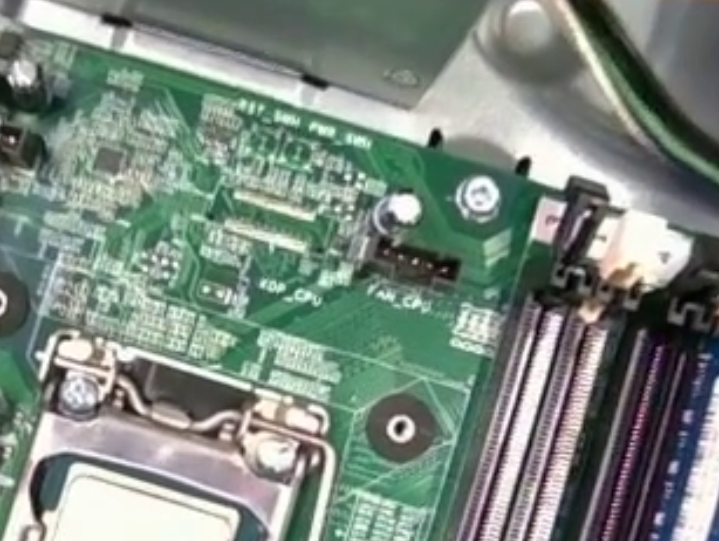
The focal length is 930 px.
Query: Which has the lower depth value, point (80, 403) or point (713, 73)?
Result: point (80, 403)
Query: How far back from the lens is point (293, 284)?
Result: approximately 6.6 inches
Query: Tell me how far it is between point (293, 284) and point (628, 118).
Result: approximately 2.6 inches
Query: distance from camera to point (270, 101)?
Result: approximately 6.7 inches
